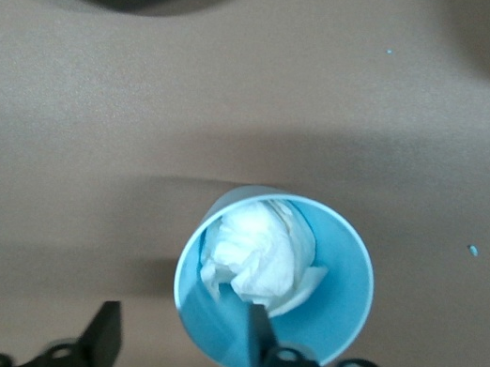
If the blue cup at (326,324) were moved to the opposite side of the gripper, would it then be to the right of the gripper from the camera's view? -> No.
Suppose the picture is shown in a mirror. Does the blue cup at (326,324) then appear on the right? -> No.
